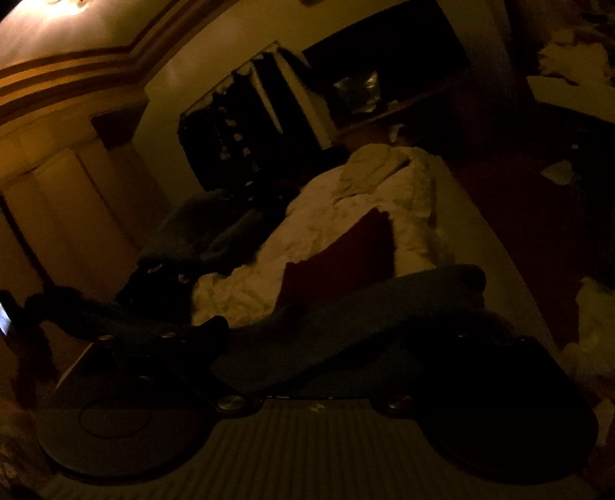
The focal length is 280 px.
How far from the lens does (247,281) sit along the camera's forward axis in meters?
0.755

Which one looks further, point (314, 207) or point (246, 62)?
point (246, 62)

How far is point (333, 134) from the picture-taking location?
77.06 inches

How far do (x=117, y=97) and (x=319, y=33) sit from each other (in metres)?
2.006

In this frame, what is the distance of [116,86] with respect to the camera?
2.002 meters

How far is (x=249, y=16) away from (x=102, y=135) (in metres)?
1.766

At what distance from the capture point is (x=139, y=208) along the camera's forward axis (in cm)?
214.0

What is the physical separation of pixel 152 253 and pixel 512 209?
5.258 ft

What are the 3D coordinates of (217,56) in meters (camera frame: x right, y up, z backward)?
(-0.859, 1.706, -1.981)

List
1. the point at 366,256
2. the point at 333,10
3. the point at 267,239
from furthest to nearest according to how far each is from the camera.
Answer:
the point at 333,10 → the point at 267,239 → the point at 366,256

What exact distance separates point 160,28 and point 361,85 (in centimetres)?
191.2

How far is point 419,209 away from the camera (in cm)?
66.5

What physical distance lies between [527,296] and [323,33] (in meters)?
2.210

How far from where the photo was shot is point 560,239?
0.878 m

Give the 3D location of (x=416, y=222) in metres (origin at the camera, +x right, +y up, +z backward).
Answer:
(0.204, 0.060, -0.559)

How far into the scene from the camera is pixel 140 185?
2468 millimetres

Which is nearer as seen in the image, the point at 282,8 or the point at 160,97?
the point at 282,8

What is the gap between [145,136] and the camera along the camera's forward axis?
2548 millimetres

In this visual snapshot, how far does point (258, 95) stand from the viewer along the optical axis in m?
1.913

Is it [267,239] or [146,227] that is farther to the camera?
[146,227]

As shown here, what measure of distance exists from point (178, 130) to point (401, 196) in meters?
2.344

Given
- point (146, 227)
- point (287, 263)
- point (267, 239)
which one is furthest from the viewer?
point (146, 227)

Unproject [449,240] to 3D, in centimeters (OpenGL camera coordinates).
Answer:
(30.1, 2.8, -60.2)
